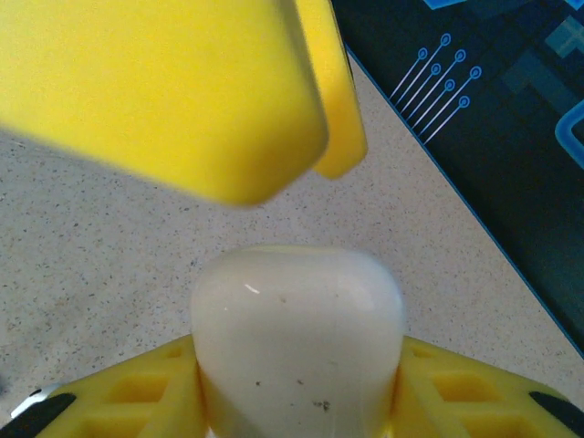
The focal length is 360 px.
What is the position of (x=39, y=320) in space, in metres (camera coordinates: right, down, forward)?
(-0.208, 0.080, 0.289)

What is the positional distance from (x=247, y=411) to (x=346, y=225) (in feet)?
1.278

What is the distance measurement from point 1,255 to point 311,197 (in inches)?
12.57

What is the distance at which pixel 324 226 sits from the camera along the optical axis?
43.9cm

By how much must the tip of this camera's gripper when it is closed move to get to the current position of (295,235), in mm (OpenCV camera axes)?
(1, -19, 324)

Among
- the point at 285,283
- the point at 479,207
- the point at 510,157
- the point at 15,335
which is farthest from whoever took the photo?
the point at 479,207

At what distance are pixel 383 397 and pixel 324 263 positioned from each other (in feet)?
0.102

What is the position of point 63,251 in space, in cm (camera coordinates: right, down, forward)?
(-20.9, 2.6, 32.2)

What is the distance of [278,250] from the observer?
0.076 m

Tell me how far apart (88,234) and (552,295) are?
0.603m

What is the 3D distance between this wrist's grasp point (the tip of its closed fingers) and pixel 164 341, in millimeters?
258

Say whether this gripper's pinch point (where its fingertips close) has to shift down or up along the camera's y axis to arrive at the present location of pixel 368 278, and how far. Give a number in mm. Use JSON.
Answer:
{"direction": "up", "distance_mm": 24}

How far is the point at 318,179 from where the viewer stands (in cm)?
47.5

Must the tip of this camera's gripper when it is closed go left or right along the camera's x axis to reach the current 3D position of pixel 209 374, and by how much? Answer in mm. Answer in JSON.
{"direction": "left", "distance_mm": 18}

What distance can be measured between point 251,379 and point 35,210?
1.166 ft

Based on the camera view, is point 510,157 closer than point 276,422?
No

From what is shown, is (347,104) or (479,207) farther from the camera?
(479,207)

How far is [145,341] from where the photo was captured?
308mm

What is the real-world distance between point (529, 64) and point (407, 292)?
339 mm

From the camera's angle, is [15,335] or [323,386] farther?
[15,335]

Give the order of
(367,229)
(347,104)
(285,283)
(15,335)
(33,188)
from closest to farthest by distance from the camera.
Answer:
(285,283) < (347,104) < (15,335) < (33,188) < (367,229)

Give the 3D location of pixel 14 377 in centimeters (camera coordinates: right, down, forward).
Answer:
(-21.0, 11.6, 26.6)

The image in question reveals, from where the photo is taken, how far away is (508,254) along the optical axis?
548mm

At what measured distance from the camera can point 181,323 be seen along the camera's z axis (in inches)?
12.82

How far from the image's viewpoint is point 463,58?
20.87 inches

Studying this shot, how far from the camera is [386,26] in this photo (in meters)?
0.625

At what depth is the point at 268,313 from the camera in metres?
0.067
